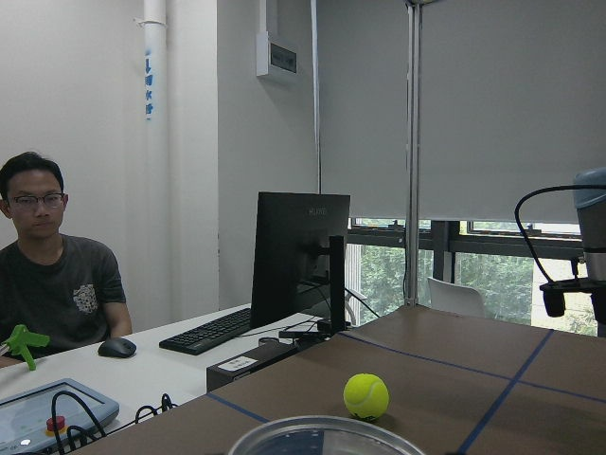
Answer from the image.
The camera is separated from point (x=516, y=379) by 0.8 metres.
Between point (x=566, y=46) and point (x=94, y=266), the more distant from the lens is point (x=566, y=46).
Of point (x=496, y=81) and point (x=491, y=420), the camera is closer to point (x=491, y=420).
